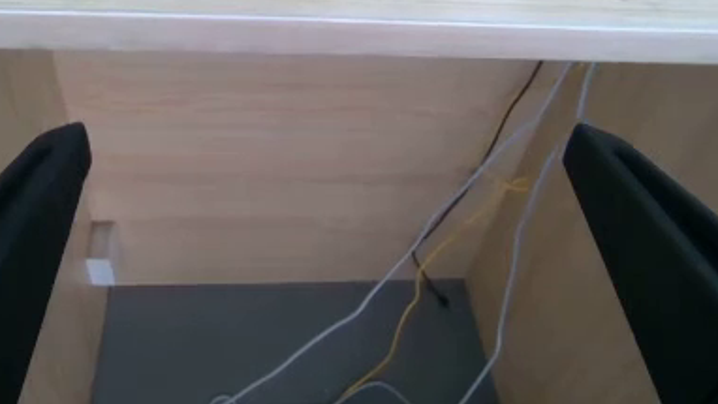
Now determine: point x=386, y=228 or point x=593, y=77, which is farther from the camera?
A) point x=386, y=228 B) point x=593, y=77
A) point x=386, y=228

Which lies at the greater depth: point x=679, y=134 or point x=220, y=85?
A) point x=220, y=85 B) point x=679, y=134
A) point x=220, y=85

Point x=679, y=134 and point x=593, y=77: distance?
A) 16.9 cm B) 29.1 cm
A) 16.9 cm

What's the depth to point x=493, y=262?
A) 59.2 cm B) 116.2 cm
B) 116.2 cm

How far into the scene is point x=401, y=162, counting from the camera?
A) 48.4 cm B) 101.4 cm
B) 101.4 cm

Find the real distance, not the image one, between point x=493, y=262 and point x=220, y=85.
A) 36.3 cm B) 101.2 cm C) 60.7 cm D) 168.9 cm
C) 60.7 cm

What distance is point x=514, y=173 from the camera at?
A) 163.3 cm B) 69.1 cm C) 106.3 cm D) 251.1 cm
C) 106.3 cm

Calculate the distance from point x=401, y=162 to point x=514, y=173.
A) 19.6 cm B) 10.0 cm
A) 19.6 cm

